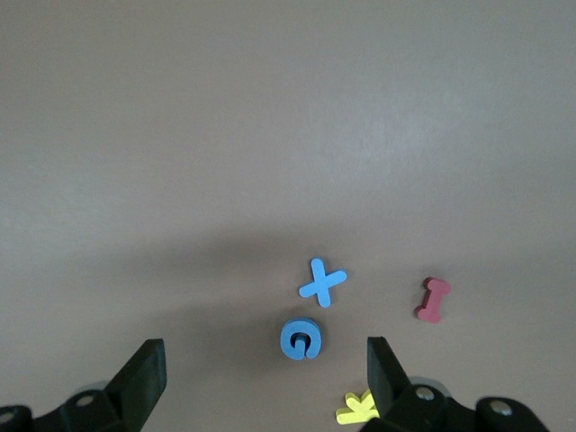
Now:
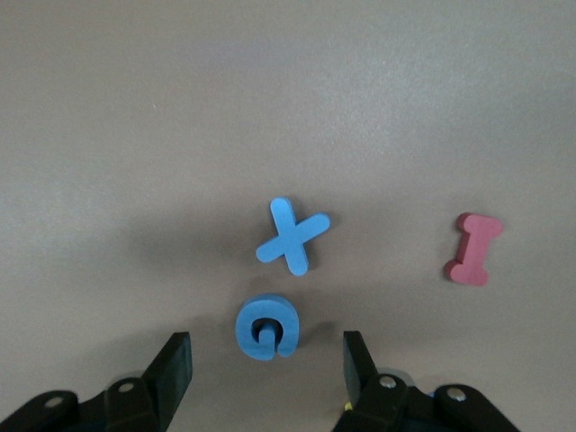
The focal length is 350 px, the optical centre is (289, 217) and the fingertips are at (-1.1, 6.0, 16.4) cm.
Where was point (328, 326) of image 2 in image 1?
[339, 341]
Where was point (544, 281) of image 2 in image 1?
[474, 323]
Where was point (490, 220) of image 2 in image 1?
[444, 283]
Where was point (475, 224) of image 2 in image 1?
[435, 285]
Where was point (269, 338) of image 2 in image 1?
[301, 346]
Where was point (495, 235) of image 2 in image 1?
[446, 292]
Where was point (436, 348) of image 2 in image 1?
[407, 361]
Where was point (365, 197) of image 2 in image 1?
[368, 262]
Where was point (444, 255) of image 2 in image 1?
[415, 302]
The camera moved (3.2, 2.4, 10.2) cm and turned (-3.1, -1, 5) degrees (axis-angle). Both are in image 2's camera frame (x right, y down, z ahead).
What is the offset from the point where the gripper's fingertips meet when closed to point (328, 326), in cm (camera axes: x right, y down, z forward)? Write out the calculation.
Match in image 1: (339, 341)
Lens distortion: small
Without the rotation = (339, 341) rotated by (3.1, 1, -5) degrees = (354, 315)
Shift in x = 354 - 328 = 26 px
Pixels from centre = 354 - 289 = 65 px
Depth = (focal length * move right - pixels from centre * move ahead) / shift = (350 * 3.2 - 65 * 10.2) / 26 = (1120 - 663) / 26 = 457 / 26 = 17.6 cm
Right of the camera = (x - centre x) * depth / focal length = (328 - 289) * 17.6 / 350 = 2.0 cm
Down from the camera = (y - centre y) * depth / focal length = (326 - 217) * 17.6 / 350 = 5.5 cm
Offset = (right, down, depth) - fingertips = (2.0, 5.5, 17.6) - (-1.1, 6.0, 16.4) = (3.1, -0.5, 1.2) cm
Is that point where the fingertips would close? maybe
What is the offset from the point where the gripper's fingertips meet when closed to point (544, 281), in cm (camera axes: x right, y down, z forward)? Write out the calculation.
Match in image 1: (474, 323)
Lens distortion: small
Without the rotation = (474, 323) rotated by (3.1, 1, -5) degrees = (487, 287)
Shift in x = 487 - 544 = -57 px
Pixels from centre = 487 - 289 = 198 px
Depth = (focal length * move right - pixels from centre * move ahead) / shift = (350 * 3.2 - 198 * 10.2) / (-57) = (1120 - 2019.6) / (-57) = -899.6 / (-57) = 15.8 cm
Right of the camera = (x - centre x) * depth / focal length = (544 - 289) * 15.8 / 350 = 11.5 cm
Down from the camera = (y - centre y) * depth / focal length = (281 - 217) * 15.8 / 350 = 2.9 cm
Offset = (right, down, depth) - fingertips = (11.5, 2.9, 15.8) - (-1.1, 6.0, 16.4) = (12.6, -3.1, -0.6) cm
Is that point where the fingertips would close? no
